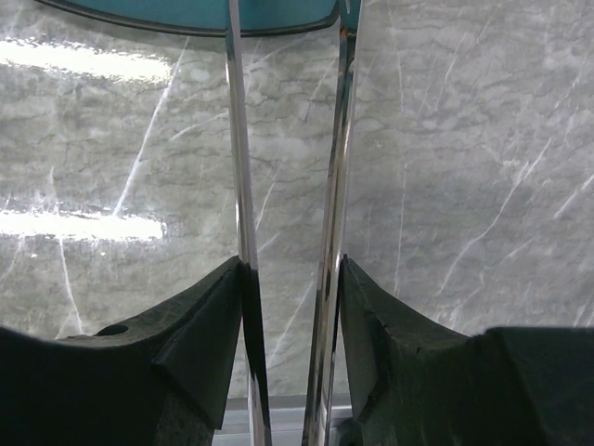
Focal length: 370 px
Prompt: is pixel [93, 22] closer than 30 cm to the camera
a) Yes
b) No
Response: a

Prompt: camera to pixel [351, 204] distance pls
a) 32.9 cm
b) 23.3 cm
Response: b

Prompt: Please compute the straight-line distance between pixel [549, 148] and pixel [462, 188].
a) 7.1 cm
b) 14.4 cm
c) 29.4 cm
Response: a

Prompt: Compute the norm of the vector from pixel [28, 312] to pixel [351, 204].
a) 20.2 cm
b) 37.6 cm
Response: a

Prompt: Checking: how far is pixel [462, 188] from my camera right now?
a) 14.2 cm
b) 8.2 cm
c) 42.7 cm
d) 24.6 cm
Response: d

